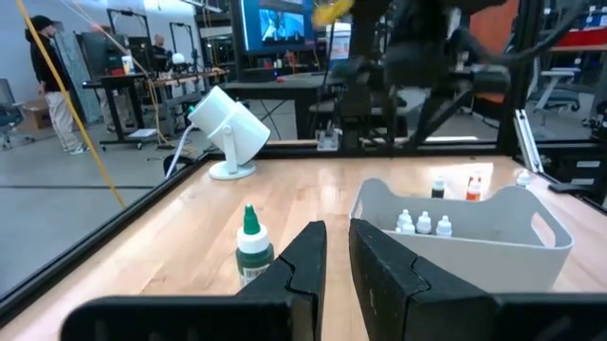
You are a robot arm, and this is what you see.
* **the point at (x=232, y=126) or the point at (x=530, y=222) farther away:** The point at (x=232, y=126).
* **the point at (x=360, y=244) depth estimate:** 87 mm.
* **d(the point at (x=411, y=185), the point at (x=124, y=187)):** 2403 mm.
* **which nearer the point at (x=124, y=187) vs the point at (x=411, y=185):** The point at (x=411, y=185).
